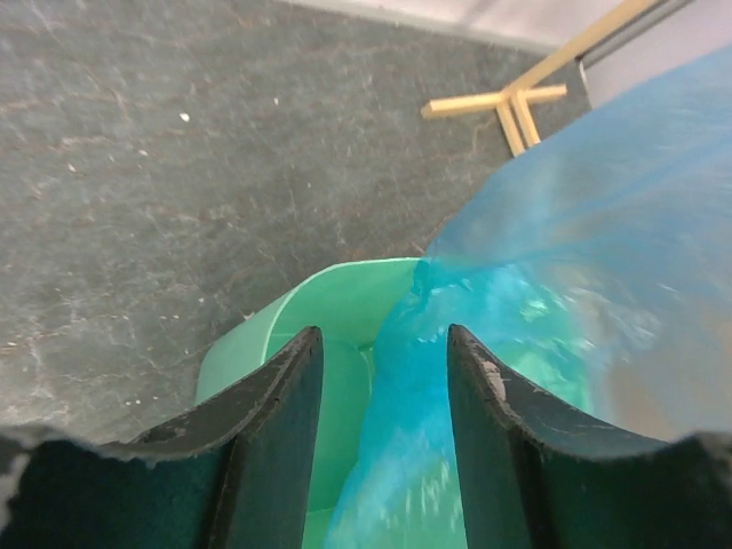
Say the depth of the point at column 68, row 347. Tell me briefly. Around 40.9 centimetres.
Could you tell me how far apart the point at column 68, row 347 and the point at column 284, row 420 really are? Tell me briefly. Somewhere around 38.9 centimetres.
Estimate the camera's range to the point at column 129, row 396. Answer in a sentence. I'd say 42.2 centimetres.
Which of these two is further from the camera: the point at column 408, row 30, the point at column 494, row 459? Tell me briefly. The point at column 408, row 30, I'd say.
